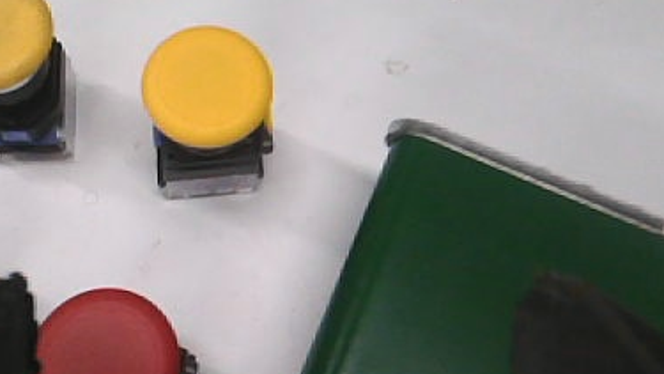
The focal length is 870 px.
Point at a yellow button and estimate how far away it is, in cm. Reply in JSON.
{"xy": [209, 84], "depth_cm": 25.0}
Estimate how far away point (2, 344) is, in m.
0.104
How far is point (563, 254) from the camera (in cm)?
24.5
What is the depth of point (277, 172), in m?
0.318
